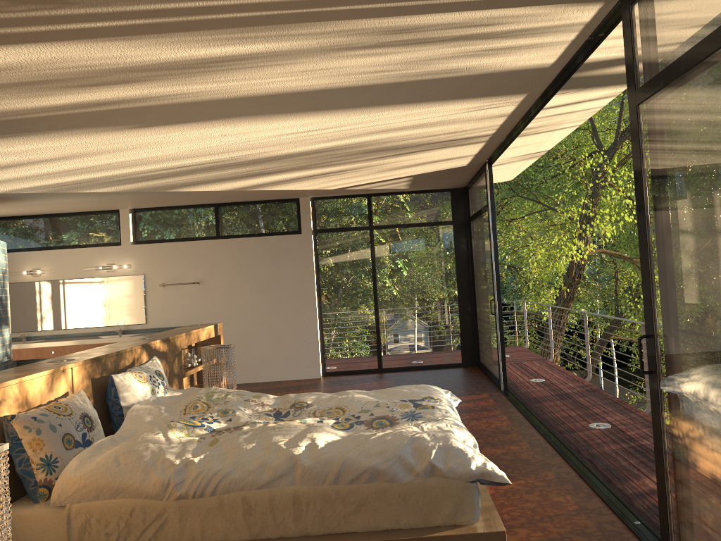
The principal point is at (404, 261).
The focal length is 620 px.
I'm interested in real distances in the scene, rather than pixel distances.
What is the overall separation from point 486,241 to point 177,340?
3.61 meters

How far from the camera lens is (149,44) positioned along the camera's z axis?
217cm

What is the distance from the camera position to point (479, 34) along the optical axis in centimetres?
280

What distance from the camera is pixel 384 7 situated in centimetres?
229

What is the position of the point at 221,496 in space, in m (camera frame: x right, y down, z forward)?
(-0.76, 0.98, 2.59)

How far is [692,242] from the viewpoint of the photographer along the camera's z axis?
226cm

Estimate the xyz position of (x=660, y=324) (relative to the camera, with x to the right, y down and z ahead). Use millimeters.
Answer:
(1063, 262, 2576)

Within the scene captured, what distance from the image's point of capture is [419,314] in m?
8.63

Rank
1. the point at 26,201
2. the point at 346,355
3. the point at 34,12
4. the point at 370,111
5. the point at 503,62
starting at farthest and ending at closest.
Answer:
the point at 346,355
the point at 26,201
the point at 370,111
the point at 503,62
the point at 34,12

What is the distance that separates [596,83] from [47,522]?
13.2ft

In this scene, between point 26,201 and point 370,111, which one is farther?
point 26,201

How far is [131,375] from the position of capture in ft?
11.9

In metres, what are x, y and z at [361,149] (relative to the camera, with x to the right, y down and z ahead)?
(-0.32, -0.84, 4.69)

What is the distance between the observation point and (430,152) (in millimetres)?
5452

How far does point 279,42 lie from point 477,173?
5202 millimetres

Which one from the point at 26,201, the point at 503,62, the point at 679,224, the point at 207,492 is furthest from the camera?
the point at 26,201

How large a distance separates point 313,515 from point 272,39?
6.27ft

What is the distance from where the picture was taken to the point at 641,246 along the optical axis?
270 cm

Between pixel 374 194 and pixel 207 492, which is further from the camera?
pixel 374 194

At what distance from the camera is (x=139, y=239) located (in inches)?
337

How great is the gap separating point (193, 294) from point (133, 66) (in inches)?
257

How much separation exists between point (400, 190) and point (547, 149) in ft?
6.70

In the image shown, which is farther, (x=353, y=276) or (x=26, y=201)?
(x=353, y=276)
